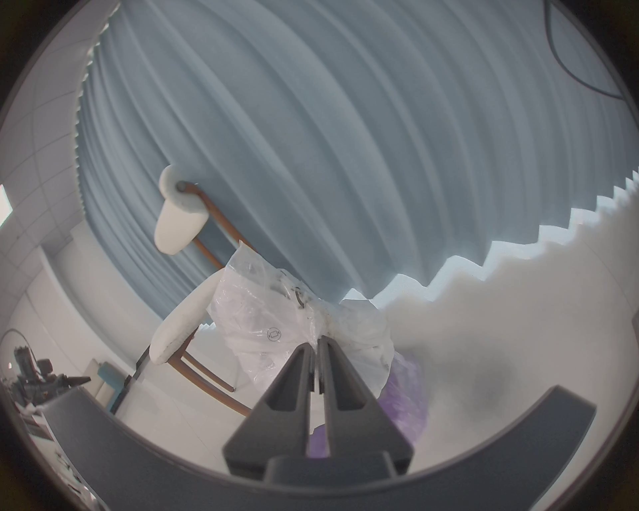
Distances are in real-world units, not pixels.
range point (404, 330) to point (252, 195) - 0.652 m
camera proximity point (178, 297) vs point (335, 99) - Point (335, 99)
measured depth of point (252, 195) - 0.526 m
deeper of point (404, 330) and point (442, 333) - Point (404, 330)
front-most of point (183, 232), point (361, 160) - Point (361, 160)
